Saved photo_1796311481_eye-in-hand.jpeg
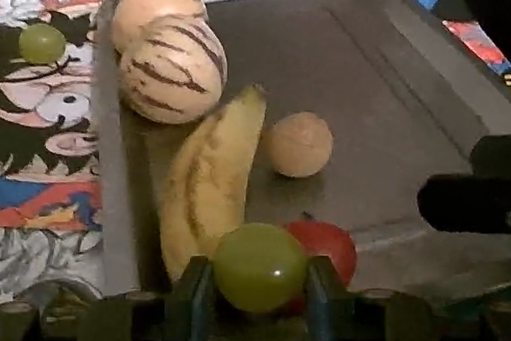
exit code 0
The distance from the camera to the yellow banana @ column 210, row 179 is 0.205 meters.
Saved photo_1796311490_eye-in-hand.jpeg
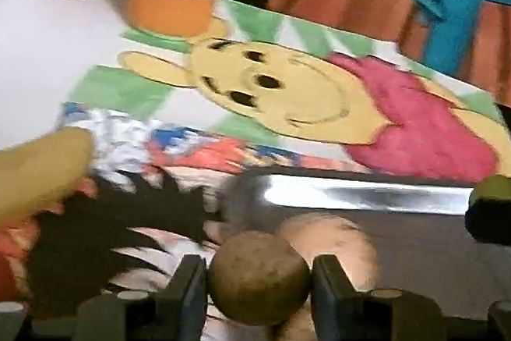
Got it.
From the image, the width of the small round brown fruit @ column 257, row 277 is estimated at 0.026 meters.
